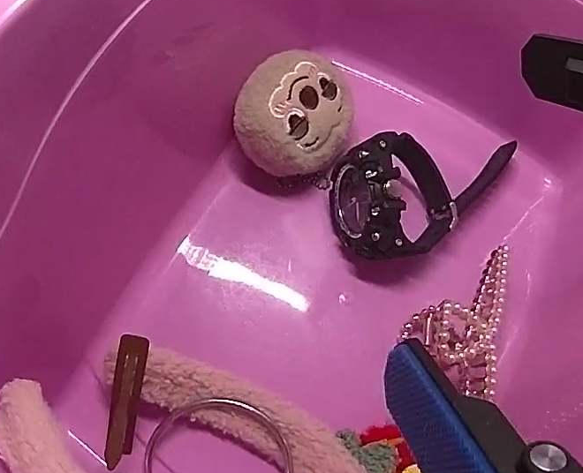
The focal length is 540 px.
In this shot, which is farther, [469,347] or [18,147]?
[469,347]

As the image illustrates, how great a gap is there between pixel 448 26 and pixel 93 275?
0.239 meters

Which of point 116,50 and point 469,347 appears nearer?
point 116,50

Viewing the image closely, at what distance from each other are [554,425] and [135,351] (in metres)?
0.190

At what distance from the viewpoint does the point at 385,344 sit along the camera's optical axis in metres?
0.286

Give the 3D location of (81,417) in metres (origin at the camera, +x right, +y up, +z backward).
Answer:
(-0.102, -0.093, -0.248)

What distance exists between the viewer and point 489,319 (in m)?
0.266

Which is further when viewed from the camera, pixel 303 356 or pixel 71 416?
pixel 303 356

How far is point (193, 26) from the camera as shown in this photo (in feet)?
0.683

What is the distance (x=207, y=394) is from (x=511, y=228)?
20.6cm

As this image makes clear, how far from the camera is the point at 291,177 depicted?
0.311 meters

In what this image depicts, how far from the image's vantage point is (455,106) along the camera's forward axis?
0.341 m

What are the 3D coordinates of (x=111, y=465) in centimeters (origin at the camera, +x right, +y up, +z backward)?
(-8.4, -11.5, -24.1)

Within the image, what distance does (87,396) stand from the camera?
0.825 feet

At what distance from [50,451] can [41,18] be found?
0.132 m

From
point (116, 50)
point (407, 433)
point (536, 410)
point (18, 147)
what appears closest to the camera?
point (407, 433)

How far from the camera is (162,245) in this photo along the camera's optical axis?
28.4 cm

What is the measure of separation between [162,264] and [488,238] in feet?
0.630

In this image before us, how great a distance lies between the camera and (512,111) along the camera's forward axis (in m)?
0.319

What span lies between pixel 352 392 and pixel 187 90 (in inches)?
6.73

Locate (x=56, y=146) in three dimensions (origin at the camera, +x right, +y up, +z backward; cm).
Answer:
(-7.6, 2.9, -16.5)

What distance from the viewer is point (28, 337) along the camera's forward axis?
19.4 centimetres

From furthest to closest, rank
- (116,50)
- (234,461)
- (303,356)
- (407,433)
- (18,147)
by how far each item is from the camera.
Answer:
(303,356)
(234,461)
(116,50)
(18,147)
(407,433)
